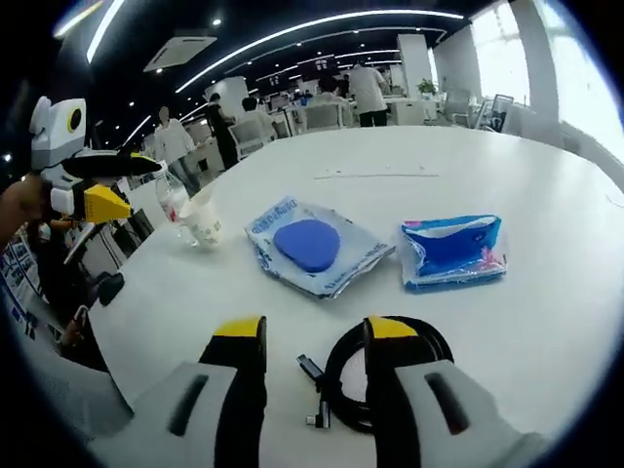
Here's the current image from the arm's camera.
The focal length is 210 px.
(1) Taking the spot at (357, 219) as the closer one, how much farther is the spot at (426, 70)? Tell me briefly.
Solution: About 260 centimetres further away.
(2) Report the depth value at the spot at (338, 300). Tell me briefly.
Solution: It's about 21 centimetres away.
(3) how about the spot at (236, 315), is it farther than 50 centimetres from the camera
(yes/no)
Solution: no
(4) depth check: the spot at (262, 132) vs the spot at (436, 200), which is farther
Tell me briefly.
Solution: The spot at (262, 132), I'd say.
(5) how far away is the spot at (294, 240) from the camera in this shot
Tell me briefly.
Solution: Around 28 centimetres.
